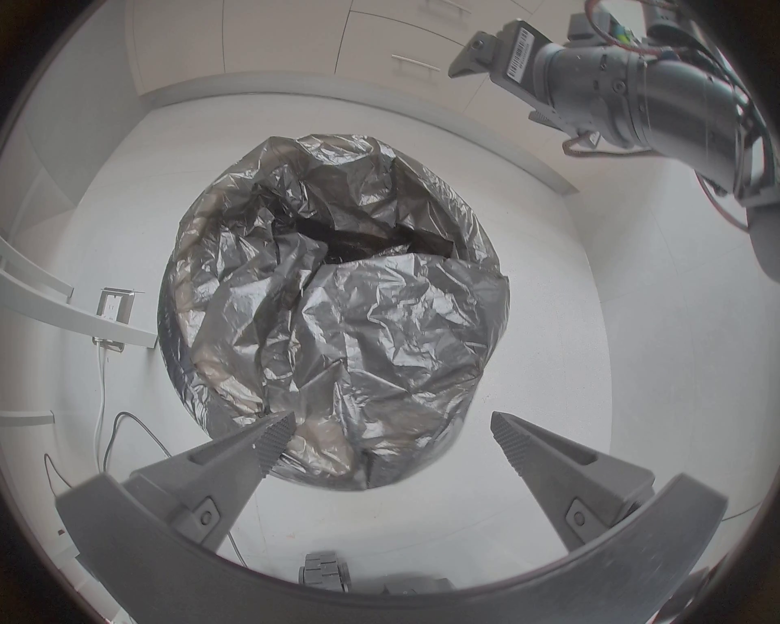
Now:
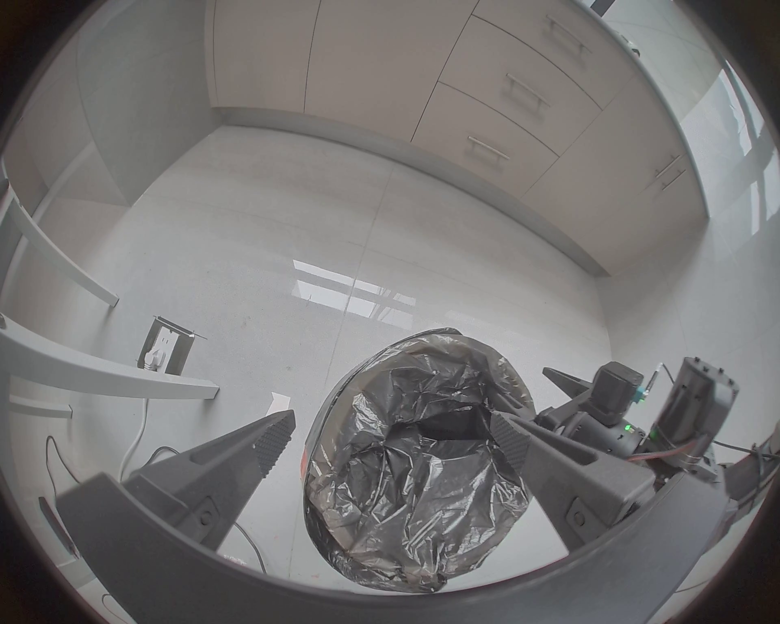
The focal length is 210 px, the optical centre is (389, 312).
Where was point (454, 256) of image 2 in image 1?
hidden
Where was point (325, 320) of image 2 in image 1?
hidden
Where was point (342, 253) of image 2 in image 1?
hidden
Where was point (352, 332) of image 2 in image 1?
hidden
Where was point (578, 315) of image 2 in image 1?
[548, 227]
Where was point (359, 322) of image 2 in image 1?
hidden
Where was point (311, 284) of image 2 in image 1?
hidden
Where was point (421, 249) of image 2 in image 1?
hidden
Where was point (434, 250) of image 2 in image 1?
hidden
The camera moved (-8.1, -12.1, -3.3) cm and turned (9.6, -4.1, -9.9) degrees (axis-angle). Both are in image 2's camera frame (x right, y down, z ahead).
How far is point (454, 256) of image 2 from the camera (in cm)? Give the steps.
Same point in image 1: hidden, so can't triangulate
Depth by eye ≈ 58.8 cm
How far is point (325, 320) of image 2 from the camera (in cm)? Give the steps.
Same point in image 1: hidden, so can't triangulate
Depth by eye ≈ 41.4 cm
